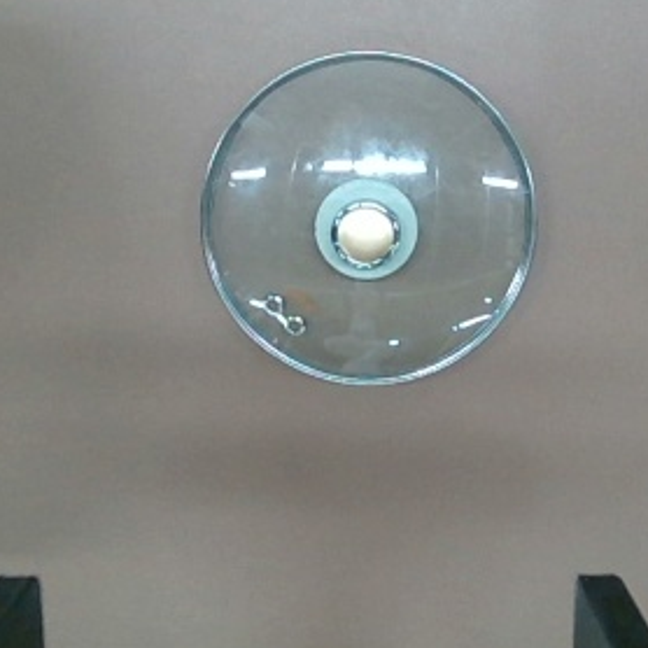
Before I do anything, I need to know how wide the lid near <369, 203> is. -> About 23.8 centimeters across.
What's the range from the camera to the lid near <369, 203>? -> Somewhere near 62.1 centimeters.
